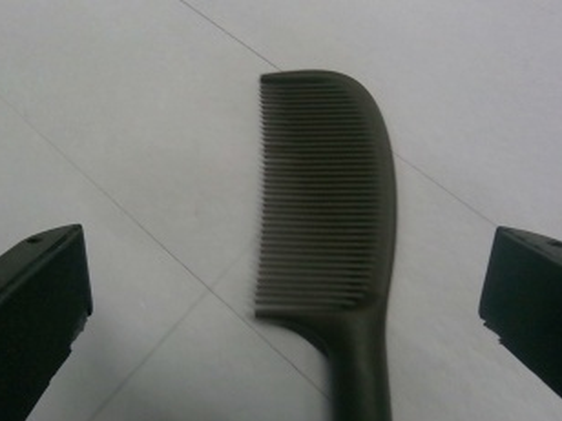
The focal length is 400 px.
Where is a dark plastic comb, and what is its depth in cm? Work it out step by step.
Pixel: (329, 179)
Edge pixels: (262, 252), (393, 255)
Size in pixels = √((393 - 262)² + (255 - 252)²) = 131 px
Actual size ≈ 5.0 cm
Depth = focal length · actual size / size in pixels = 400 · 5.0 / 131 = 15.3 cm
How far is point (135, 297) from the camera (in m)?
0.15
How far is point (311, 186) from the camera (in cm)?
16.1
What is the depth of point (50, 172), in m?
0.17
